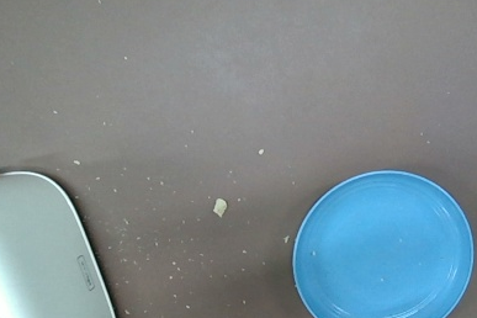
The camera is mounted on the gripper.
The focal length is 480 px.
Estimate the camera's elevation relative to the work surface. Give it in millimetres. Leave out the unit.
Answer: 517
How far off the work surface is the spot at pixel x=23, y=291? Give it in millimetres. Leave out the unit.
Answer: 145
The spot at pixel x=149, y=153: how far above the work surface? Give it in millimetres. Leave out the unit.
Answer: 0
